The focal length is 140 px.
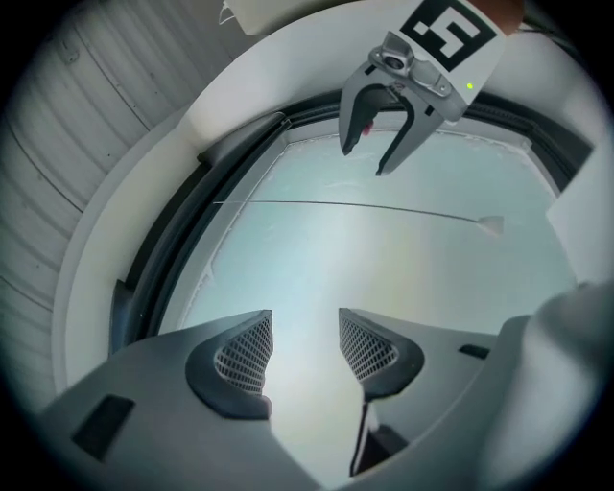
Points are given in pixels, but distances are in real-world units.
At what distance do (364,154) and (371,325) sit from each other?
322mm

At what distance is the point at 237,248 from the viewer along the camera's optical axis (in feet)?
0.86

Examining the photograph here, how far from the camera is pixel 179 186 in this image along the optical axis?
69.1 cm

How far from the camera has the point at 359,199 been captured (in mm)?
215

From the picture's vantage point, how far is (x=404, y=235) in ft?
0.53

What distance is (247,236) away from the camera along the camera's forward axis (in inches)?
10.54

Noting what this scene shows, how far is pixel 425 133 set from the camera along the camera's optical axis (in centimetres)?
8.0

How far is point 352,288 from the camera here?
0.504 feet

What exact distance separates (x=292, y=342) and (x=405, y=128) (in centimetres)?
23.4

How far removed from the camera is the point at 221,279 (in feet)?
0.78

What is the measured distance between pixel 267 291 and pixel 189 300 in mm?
193

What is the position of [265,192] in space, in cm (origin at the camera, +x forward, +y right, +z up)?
(33.0, -10.3, 12.4)

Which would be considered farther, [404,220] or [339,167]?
[339,167]

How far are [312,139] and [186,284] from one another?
1.689ft

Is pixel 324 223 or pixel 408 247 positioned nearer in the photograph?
pixel 408 247

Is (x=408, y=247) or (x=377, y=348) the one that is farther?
(x=408, y=247)

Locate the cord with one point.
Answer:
[365, 206]

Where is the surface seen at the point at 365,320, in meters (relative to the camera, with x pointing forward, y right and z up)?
(0.087, 0.038, -0.052)
